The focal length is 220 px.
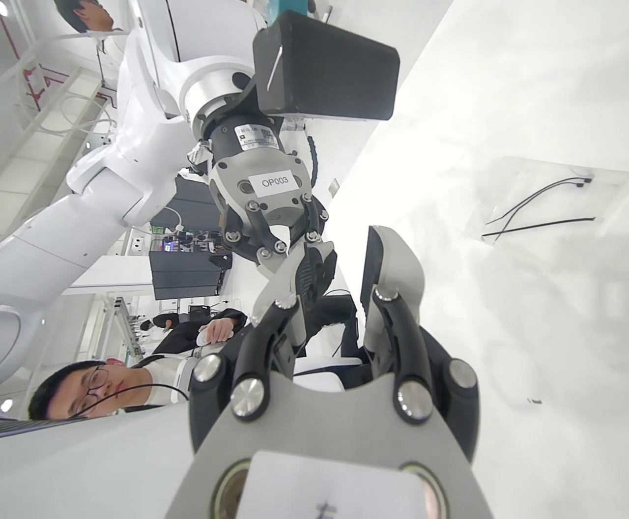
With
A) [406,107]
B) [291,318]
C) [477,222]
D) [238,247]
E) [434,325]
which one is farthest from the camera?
[406,107]

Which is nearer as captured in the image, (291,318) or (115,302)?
(291,318)

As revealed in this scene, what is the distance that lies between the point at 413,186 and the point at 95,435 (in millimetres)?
537

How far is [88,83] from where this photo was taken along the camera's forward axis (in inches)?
176.29

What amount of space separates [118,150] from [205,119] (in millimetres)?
223

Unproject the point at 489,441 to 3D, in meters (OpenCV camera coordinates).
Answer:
(0.182, 0.232, 0.256)

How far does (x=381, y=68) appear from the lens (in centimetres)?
10.2

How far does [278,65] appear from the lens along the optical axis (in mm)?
82

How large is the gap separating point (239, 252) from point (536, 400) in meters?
0.325

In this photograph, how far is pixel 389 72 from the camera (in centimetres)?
10.6

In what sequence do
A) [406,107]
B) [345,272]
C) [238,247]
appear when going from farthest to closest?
[345,272]
[406,107]
[238,247]

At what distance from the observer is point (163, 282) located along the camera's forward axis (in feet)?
15.282

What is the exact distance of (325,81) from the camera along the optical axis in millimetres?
89

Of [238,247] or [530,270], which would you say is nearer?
[238,247]

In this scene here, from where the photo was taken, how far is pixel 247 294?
3.627 meters

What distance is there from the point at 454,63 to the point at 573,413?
17.26 inches

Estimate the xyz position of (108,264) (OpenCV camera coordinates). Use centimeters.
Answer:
(-475.1, 45.3, 462.8)

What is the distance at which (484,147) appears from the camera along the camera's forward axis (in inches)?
11.01

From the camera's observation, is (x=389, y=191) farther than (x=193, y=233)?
No

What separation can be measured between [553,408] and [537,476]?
74 millimetres

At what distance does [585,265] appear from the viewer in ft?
0.671

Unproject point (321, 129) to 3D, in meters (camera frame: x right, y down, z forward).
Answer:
(-0.112, -1.065, 2.046)

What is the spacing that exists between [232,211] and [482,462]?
39.0 cm
